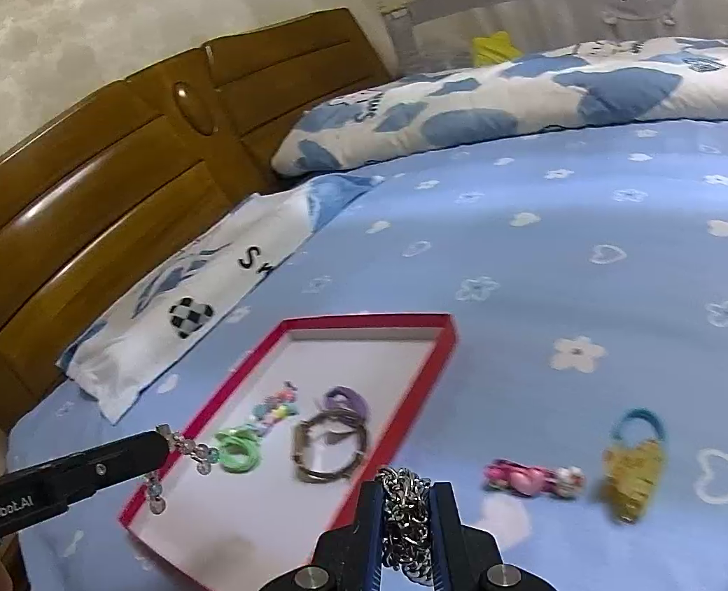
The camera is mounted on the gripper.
[INFO] deeper of the pink hair clip at (532,477) and point (332,187): point (332,187)
[INFO] farther from viewpoint point (425,437) vs the tray at (371,320): the tray at (371,320)
[INFO] larger camera distance the wooden headboard at (98,203) or point (290,463): the wooden headboard at (98,203)
[INFO] depth at point (713,124): 58.6 centimetres
[INFO] point (581,509) z-depth: 19.3 centimetres
[INFO] nearer the camera, point (372,329) or point (99,125): point (372,329)
[INFO] the pink hair clip at (532,477) ↔ the wooden headboard at (98,203) distance: 105.1 centimetres
